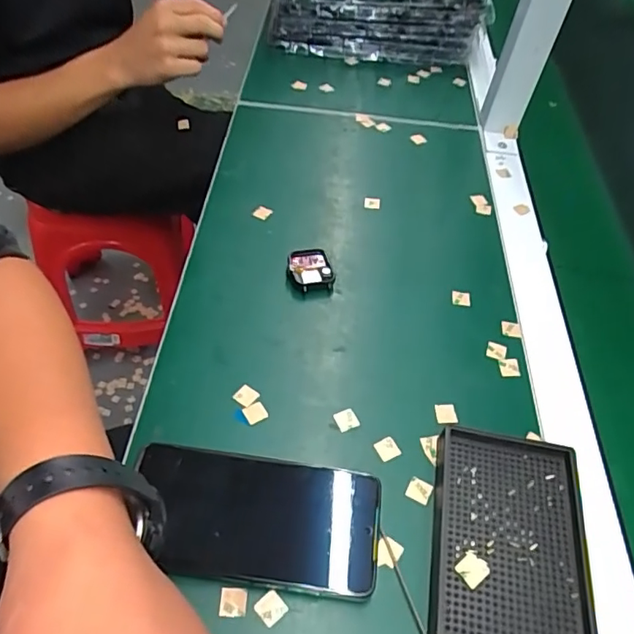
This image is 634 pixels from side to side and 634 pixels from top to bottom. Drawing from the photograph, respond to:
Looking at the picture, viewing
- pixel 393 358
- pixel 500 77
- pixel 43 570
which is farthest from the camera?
pixel 500 77

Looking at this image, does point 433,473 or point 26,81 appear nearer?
point 433,473

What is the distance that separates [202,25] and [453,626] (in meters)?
0.668

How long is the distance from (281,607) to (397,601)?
7.1 cm

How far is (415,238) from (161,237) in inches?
22.26

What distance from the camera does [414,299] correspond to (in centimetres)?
48.7

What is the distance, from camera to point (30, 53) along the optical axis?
2.302 ft

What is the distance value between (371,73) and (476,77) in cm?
18.0

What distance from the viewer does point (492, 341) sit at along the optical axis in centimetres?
45.8

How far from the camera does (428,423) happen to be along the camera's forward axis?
407mm

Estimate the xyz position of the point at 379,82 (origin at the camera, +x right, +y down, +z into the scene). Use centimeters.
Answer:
(8.3, -30.9, 72.9)

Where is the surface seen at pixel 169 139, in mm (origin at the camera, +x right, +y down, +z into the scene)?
(-225, -270, 834)

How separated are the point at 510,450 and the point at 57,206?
33.21 inches

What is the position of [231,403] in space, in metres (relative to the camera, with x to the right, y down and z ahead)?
(-0.064, 0.065, 0.404)

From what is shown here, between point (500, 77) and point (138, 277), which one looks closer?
point (500, 77)

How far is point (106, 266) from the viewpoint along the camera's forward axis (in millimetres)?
1431

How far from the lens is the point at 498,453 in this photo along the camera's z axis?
37.8 centimetres

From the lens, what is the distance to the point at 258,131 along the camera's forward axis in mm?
646

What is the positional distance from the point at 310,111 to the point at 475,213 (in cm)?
25.3

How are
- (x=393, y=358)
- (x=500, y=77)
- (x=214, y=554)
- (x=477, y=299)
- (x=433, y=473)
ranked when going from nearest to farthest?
(x=214, y=554) → (x=433, y=473) → (x=393, y=358) → (x=477, y=299) → (x=500, y=77)

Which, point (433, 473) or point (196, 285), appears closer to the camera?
point (433, 473)

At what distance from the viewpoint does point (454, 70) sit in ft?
2.524

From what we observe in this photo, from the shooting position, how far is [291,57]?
2.563ft
